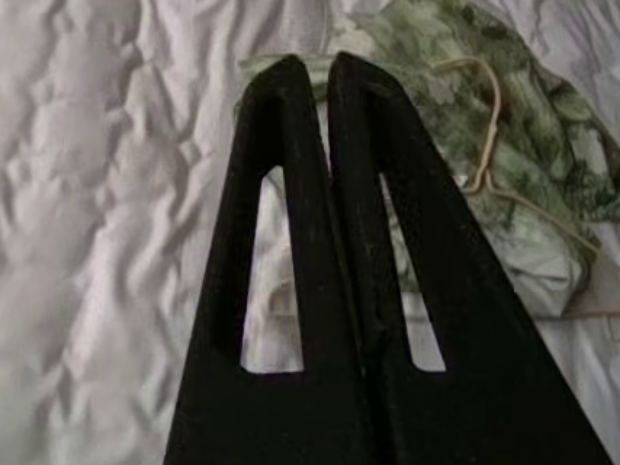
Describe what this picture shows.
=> Two gripper fingers with cut-out slots reach over a white quilted bed covering, where a crumpled green patterned garment lies with a thin, light-colored hanger.
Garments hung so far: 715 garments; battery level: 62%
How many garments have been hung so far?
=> 715 garments
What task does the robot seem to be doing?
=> It seems to be handling a garment and a clothes hanger on a bed.
Distance of the shirt @ [540, 134] from the lens?
=> 84.9 cm
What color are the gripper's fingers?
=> Black
